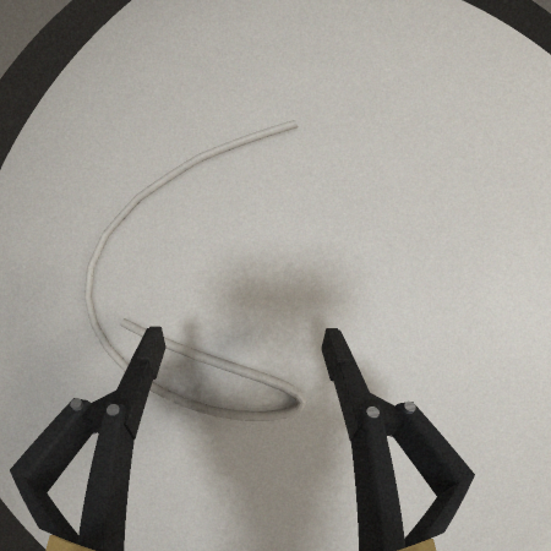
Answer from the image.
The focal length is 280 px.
The distance from the gripper fingertips to the surface at <114, 107> is what?
(A) 6 inches
(B) 11 inches
(C) 20 inches
B
to point at the surface at <392, 207> how must the gripper move in left right and up down
(A) right: 4 inches, down: 2 inches
(B) left: 4 inches, down: 2 inches
(C) right: 4 inches, up: 2 inches
(D) left: 4 inches, up: 2 inches
C
Determine whether the gripper is lined up with the surface at <283, 173> to a tolerance of 1.6 inches.
(A) Yes
(B) No
B
The surface at <283, 173> — how far ahead of the fingertips along the approach axis?
(A) 8 inches
(B) 4 inches
B
